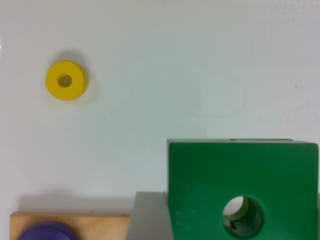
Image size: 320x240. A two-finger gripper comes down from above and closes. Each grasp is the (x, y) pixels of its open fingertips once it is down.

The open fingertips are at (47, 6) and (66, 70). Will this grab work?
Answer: No

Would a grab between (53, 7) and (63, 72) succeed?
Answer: No

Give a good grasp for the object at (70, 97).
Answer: [[56, 107], [79, 55]]

